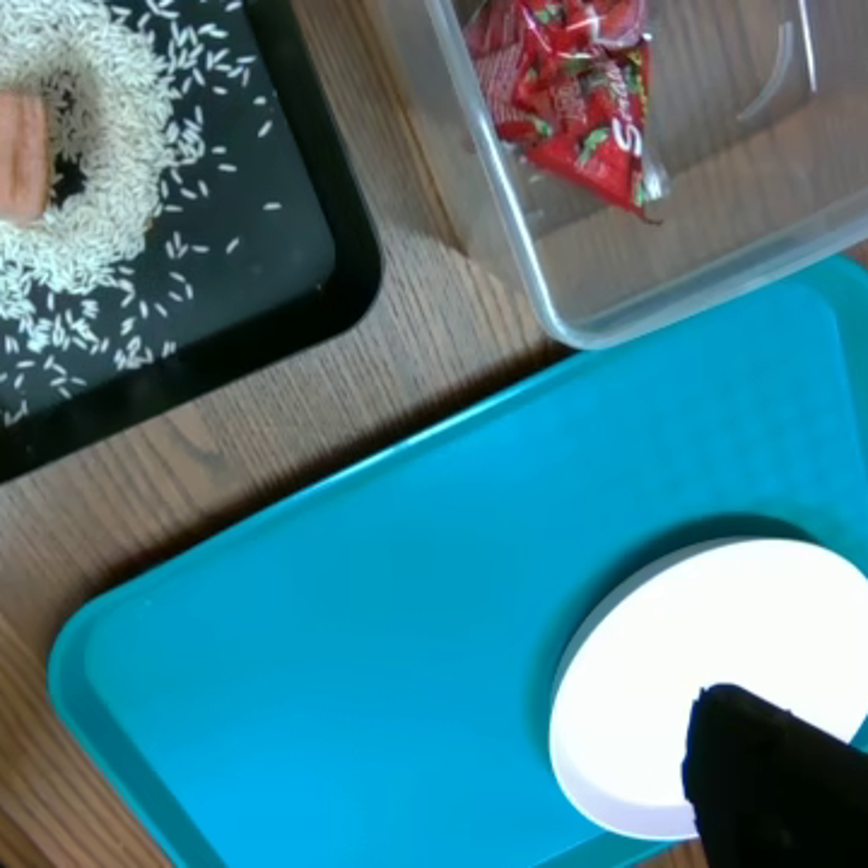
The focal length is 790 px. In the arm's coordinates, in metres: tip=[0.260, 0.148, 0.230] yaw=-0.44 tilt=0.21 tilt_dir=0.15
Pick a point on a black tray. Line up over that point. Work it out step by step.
Black tray: at (264, 321)
Where the gripper would land: (216, 325)
Offset right in the picture ≈ 0.019 m
Offset up in the picture ≈ 0.001 m
Picture right, in the arm's axes = (cos(yaw), sin(yaw)) = (cos(-0.44), sin(-0.44)) = (0.905, -0.426)
Picture up, in the arm's axes = (-sin(yaw), cos(yaw)) = (0.426, 0.905)
Move = offset right × picture right + offset up × picture up = 0.019 × (0.905, -0.426) + 0.001 × (0.426, 0.905) = (0.018, -0.007) m
New position = tip + move = (0.260, 0.148) + (0.018, -0.007) = (0.278, 0.141) m
Length of the move = √(0.018² + (-0.007)²) = 0.019 m
Lined up already (within 0.02 m)? 0.019 < 0.02, so yes
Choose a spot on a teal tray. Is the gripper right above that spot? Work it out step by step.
Teal tray: at (302, 683)
Where the gripper would land: (216, 325)
Offset right in the picture ≈ 0.036 m
Offset up in the picture ≈ -0.178 m
Picture right, in the arm's axes = (cos(yaw), sin(yaw)) = (cos(-0.44), sin(-0.44)) = (0.905, -0.426)
Picture up, in the arm's axes = (-sin(yaw), cos(yaw)) = (0.426, 0.905)
Move = offset right × picture right + offset up × picture up = 0.036 × (0.905, -0.426) + (-0.178) × (0.426, 0.905) = (-0.043, -0.176) m
New position = tip + move = (0.260, 0.148) + (-0.043, -0.176) = (0.217, -0.028) m
Length of the move = √((-0.043)² + (-0.176)²) = 0.181 m
Lined up (within 0.02 m)? 0.181 ≥ 0.02, so no
